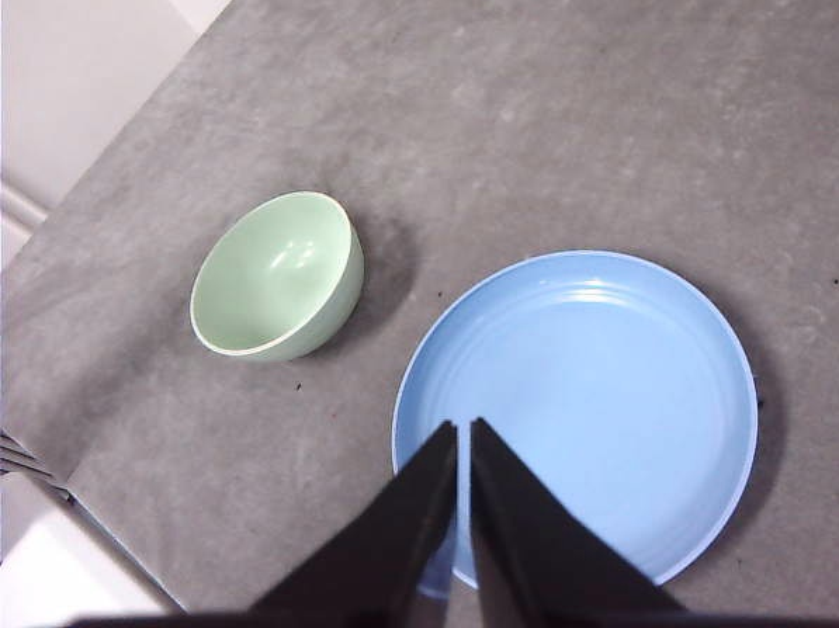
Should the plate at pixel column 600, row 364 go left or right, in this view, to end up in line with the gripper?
Left.
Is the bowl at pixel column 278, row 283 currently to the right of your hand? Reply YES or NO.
NO.
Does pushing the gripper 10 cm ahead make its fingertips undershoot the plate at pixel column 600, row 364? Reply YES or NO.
YES.
